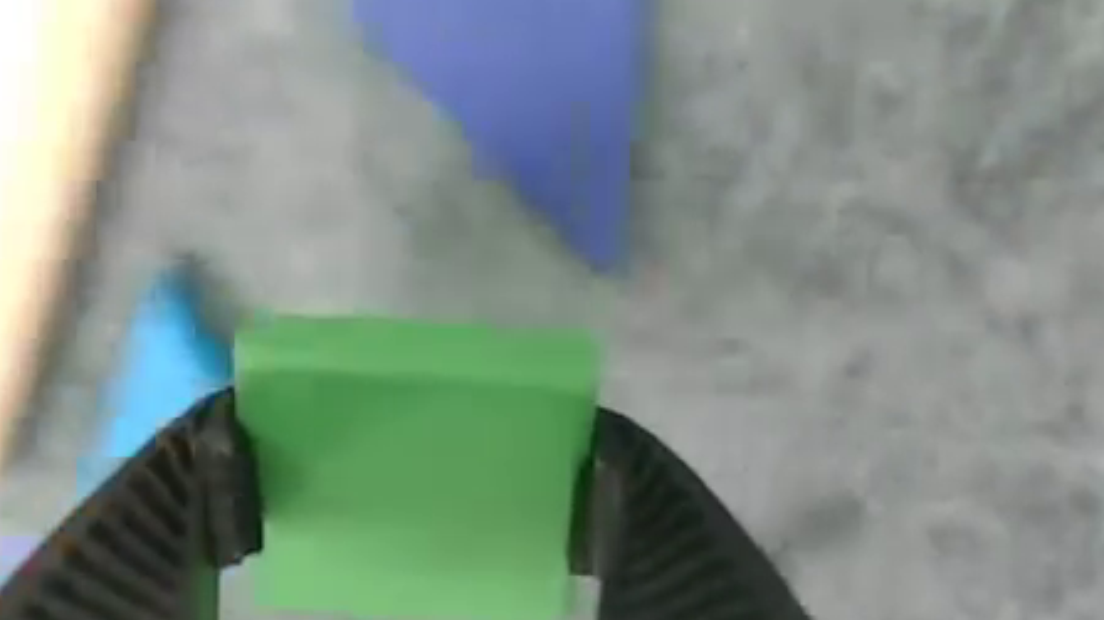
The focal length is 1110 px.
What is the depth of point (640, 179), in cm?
14.3
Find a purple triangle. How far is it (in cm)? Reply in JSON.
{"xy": [544, 38], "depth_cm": 12.7}
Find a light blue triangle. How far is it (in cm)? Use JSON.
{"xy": [156, 371], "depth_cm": 14.3}
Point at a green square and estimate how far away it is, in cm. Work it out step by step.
Position in the image: (413, 411)
Edges: (259, 465), (587, 482)
Size in pixels = √((587 - 259)² + (482 - 465)²) = 328 px
Actual size ≈ 3.6 cm
Depth = focal length × actual size / size in pixels = 1110 × 3.6 / 328 = 12.2 cm
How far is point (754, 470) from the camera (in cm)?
16.0
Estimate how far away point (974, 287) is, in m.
0.148
